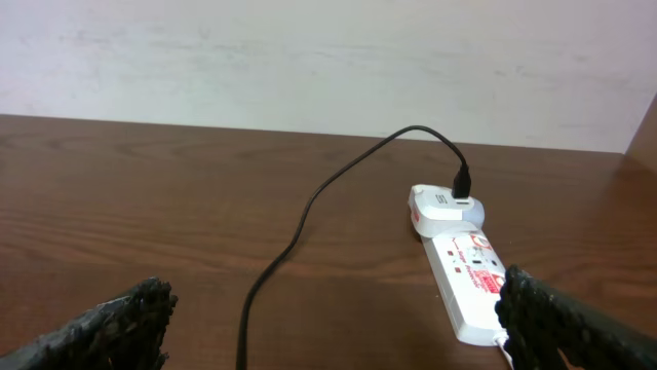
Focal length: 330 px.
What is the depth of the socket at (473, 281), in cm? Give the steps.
True size ≈ 16.2 cm
Opposite edges: (436, 186), (498, 345)
Size in pixels = √((498 - 436)² + (345 - 186)²) = 171 px
Distance = focal length × true size / size in pixels = 330 × 16.2 / 171 = 31.3 cm
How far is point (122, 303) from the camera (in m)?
0.08
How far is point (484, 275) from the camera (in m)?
0.29
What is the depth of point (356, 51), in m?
0.55
